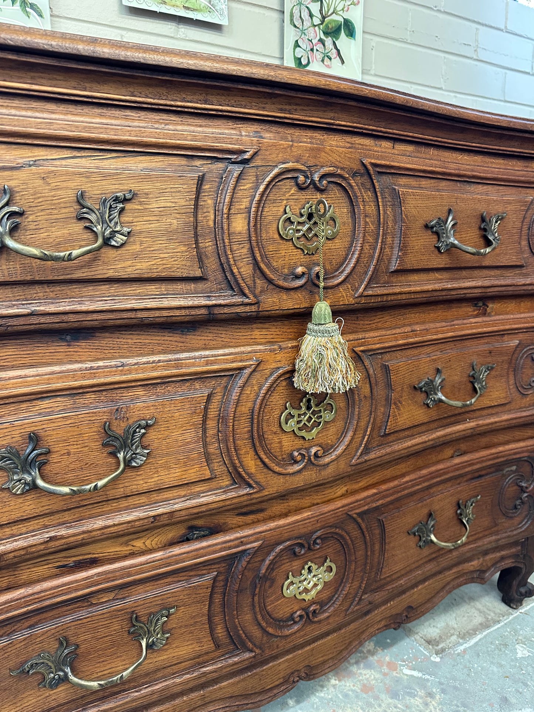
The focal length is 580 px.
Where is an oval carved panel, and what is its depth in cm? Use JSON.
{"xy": [296, 197], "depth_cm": 70.2}
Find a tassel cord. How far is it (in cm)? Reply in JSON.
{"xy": [320, 253], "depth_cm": 72.1}
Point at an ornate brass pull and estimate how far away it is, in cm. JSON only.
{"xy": [67, 656], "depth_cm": 69.6}
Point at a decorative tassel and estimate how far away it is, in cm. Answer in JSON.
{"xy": [323, 337], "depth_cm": 70.2}
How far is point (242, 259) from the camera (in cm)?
68.3
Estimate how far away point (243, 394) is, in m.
0.72
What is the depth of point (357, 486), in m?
0.88
